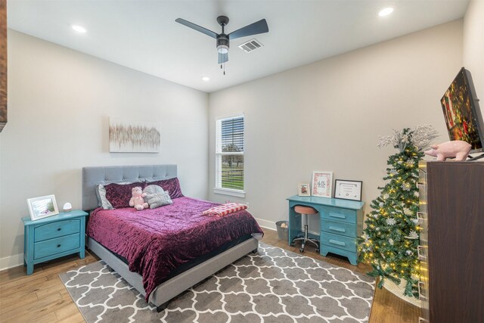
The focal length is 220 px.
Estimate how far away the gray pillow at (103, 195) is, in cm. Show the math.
Opposite edges: (98, 184), (106, 209)
Actual size ≈ 38.6 cm
Apparent size = √((106 - 98)² + (209 - 184)²) = 26 px
Depth = focal length × actual size / apparent size = 220 × 38.6 / 26 = 326.6 cm
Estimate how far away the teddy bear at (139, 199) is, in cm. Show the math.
Opposite edges: (138, 186), (138, 210)
Actual size ≈ 35.9 cm
Apparent size = 210 - 186 = 24 px
Depth = focal length × actual size / apparent size = 220 × 35.9 / 24 = 329.1 cm
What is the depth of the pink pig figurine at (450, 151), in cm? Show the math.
Opposite edges: (424, 151), (470, 151)
Actual size ≈ 28.4 cm
Apparent size = 470 - 424 = 46 px
Depth = focal length × actual size / apparent size = 220 × 28.4 / 46 = 135.8 cm
